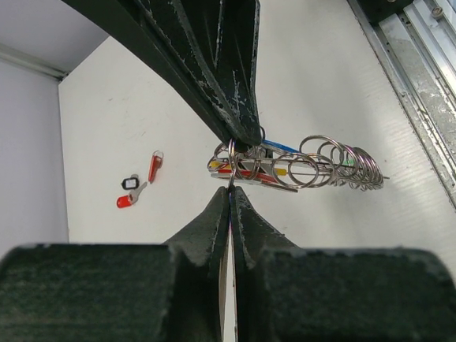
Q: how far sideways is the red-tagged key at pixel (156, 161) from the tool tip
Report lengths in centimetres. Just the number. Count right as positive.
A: -14.0
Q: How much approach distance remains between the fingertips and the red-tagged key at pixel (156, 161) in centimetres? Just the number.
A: 27.0
